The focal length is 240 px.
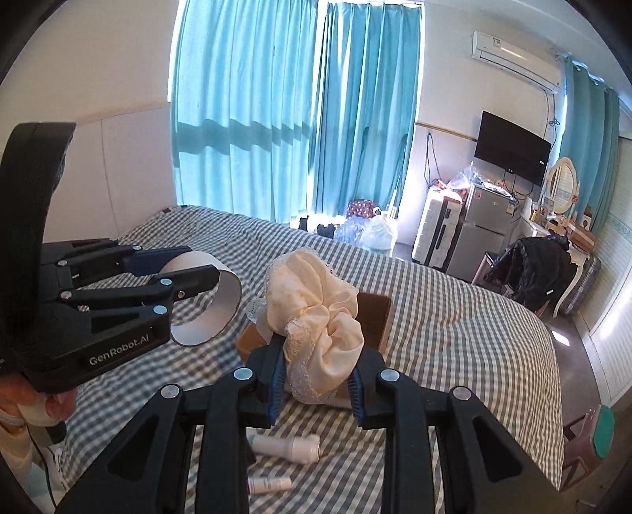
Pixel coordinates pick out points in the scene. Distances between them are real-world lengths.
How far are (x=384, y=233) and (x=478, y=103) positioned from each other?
145.0 cm

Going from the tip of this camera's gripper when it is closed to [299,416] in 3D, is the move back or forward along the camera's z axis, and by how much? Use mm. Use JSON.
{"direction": "forward", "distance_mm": 220}

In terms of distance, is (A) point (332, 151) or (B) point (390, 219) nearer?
(B) point (390, 219)

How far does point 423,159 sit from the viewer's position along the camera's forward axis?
1.839 metres

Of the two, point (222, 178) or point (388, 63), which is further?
point (388, 63)

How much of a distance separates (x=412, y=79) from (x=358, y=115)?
642mm

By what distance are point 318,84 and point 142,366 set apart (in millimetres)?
2408

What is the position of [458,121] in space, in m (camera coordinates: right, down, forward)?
(1.201, -1.209, 1.519)

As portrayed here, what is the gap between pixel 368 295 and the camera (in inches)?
17.22

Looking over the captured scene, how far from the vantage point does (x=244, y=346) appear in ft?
1.230

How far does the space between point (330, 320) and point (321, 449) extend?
31.8 centimetres

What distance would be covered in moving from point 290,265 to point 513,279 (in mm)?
1398

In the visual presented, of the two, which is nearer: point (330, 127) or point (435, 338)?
point (435, 338)

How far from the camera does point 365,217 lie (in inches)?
84.83

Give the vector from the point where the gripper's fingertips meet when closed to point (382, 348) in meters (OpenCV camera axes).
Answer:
(0.103, 0.092, 0.224)

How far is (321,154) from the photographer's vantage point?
7.256 ft

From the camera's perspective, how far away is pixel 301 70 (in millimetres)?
1540

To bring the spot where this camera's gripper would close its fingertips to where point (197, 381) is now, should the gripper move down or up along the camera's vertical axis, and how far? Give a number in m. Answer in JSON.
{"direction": "down", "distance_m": 0.161}

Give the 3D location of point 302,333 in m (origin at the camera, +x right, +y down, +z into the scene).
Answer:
(-0.005, 0.028, 0.097)

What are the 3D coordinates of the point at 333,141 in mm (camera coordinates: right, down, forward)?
(172, -1191, 2121)

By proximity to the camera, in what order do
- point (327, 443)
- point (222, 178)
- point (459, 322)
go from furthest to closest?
point (222, 178), point (459, 322), point (327, 443)

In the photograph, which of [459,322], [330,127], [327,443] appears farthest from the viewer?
[330,127]

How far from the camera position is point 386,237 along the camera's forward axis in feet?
5.605

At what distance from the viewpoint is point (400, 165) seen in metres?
2.047

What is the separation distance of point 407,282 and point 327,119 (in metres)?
2.014

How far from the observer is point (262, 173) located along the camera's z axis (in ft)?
5.081

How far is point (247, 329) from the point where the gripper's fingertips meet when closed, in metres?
0.288
